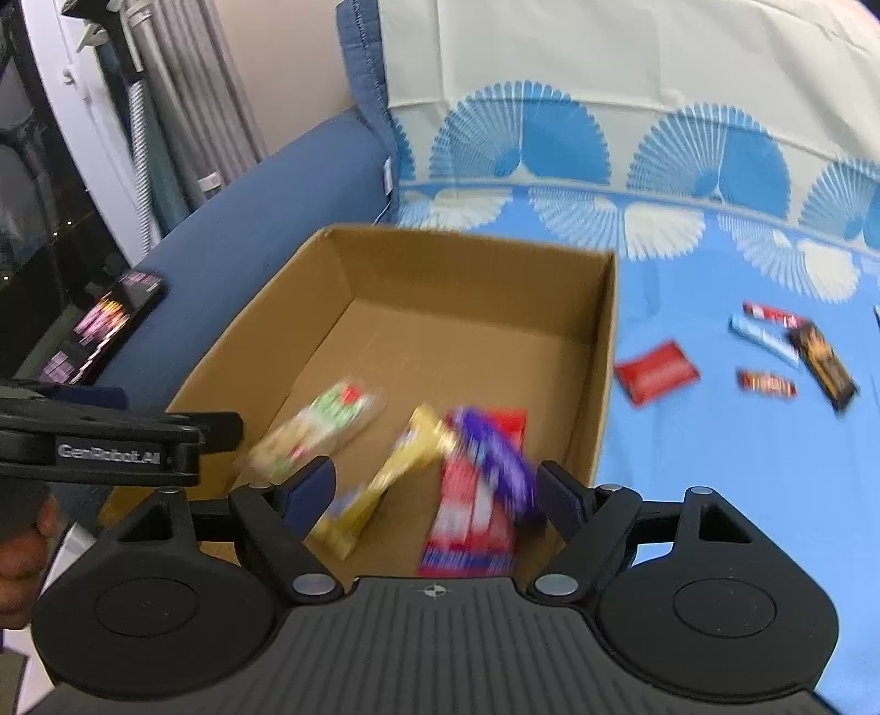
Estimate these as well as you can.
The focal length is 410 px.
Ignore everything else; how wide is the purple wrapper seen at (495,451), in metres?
0.032 metres.
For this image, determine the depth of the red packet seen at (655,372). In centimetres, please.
34.9 centimetres.
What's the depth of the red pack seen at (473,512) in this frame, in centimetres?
26.3 centimetres.
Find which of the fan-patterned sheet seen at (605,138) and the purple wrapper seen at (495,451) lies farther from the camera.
The fan-patterned sheet.
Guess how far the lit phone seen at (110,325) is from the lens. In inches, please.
10.6 inches.
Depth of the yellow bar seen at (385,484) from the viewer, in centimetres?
28.1 centimetres.
